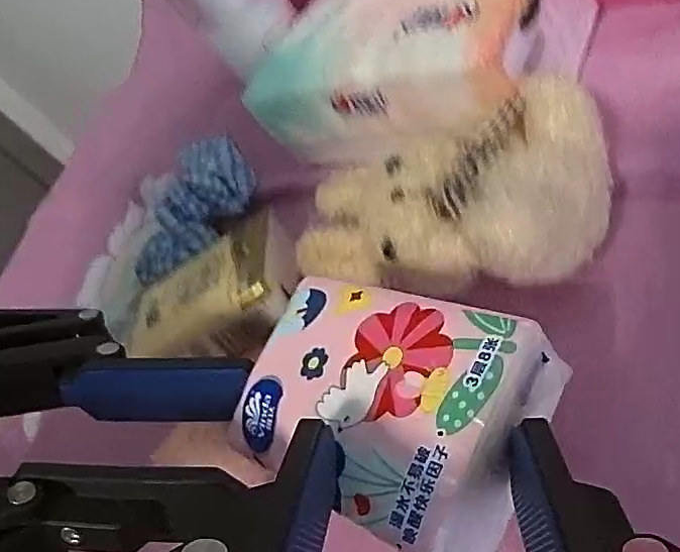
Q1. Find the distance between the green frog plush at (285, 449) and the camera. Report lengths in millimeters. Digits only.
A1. No green frog plush visible.

Q2. Estimate how far from the lens the point at (278, 14) is. Report lengths in millimeters. Digits only.
A2. 276

Q3. How far is the point at (269, 265) from where the picture was taken, in millimeters? Digits only.
A3. 231

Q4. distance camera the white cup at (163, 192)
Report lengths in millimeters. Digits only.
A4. Not visible.

Q5. Need depth of the pack at (411, 365) from the camera. Report lengths in millimeters. Digits only.
A5. 124

